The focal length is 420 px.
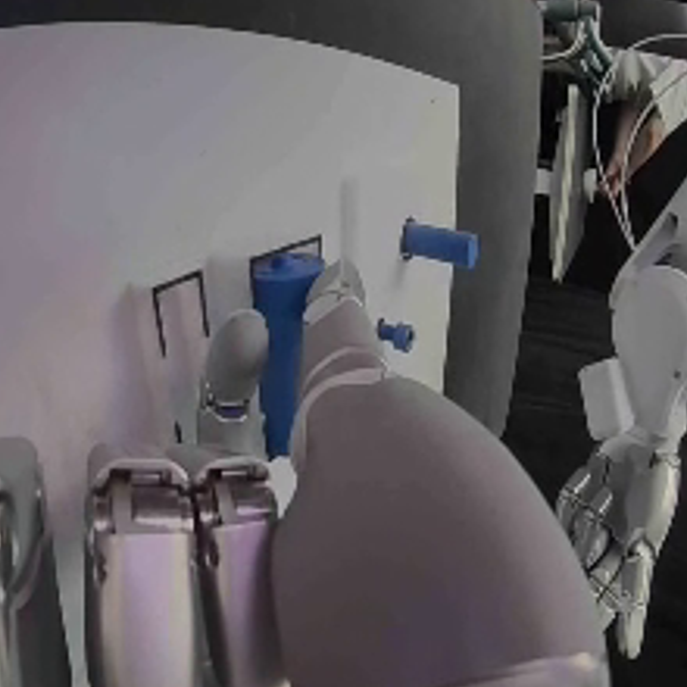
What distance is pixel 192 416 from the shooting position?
0.482 ft

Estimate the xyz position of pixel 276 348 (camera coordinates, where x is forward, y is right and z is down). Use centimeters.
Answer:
(14.7, -2.4, 0.1)

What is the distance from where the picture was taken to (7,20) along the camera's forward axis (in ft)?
0.25

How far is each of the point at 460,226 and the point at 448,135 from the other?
0.262ft

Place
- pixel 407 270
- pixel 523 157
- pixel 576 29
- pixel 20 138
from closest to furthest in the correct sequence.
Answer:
1. pixel 20 138
2. pixel 407 270
3. pixel 523 157
4. pixel 576 29

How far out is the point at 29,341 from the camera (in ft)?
0.31

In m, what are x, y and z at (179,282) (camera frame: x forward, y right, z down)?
(0.124, -0.050, -0.016)

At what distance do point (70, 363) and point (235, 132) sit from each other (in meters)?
0.09

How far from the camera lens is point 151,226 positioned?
0.12 metres

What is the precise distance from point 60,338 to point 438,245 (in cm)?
19.3

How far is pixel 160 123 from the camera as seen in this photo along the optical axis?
12.0 cm

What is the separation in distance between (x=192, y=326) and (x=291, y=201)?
63mm

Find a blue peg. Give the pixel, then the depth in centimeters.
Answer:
[282,326], 14.4 centimeters

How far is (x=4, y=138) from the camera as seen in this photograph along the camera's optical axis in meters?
0.08

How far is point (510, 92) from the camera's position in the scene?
17.89 inches

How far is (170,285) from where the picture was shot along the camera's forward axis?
4.76 inches

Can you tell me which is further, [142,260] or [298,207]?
[298,207]

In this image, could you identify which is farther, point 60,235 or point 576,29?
point 576,29
